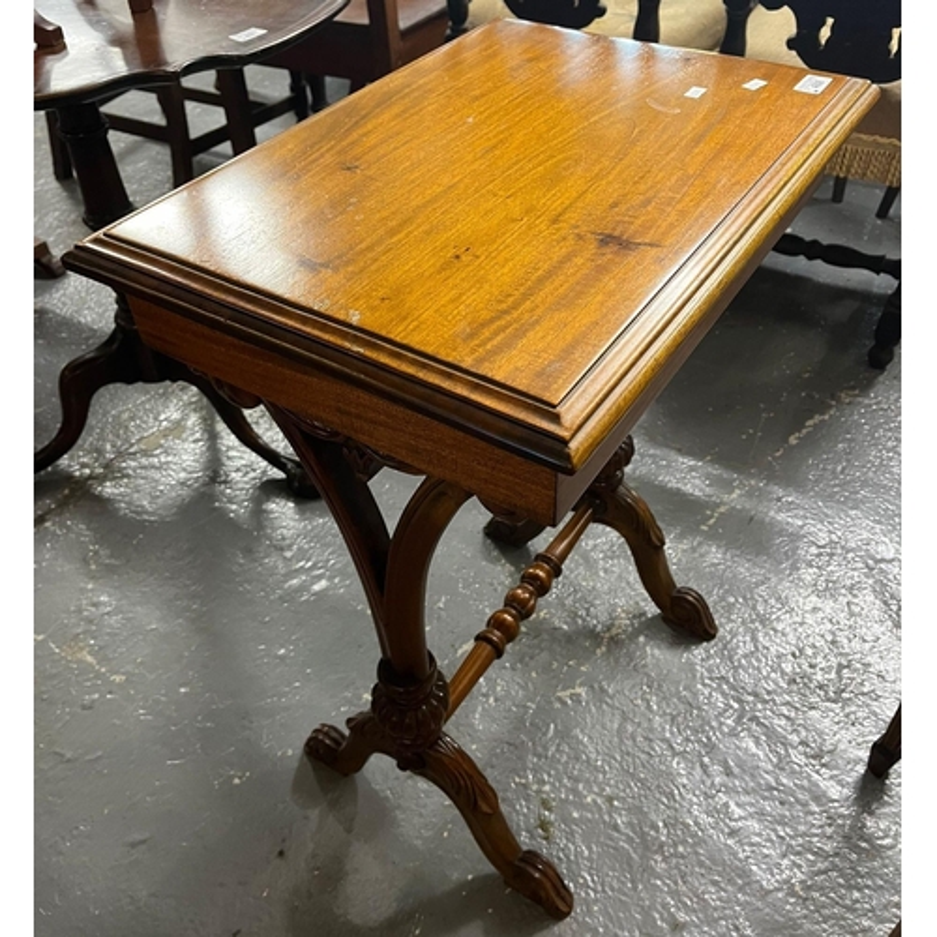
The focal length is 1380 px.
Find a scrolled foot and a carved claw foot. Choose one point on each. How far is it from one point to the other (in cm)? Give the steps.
Scrolled foot: at (540, 883), depth: about 162.2 cm
Carved claw foot: at (347, 744), depth: about 172.6 cm
Gap in the image plane: about 27.5 cm
Depth gap = 172.6 - 162.2 = 10.4 cm
Straight-line distance = sqrt(gap in the image plane^2 + depth gap^2) = sqrt(27.5^2 + 10.4^2) = 29.4 cm
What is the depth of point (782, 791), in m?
1.748
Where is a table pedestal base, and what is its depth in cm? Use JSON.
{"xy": [403, 626], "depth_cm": 149.5}
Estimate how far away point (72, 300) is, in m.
2.698
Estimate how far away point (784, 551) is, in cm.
205.8
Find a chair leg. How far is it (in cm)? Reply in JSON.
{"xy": [177, 132], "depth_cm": 264.6}
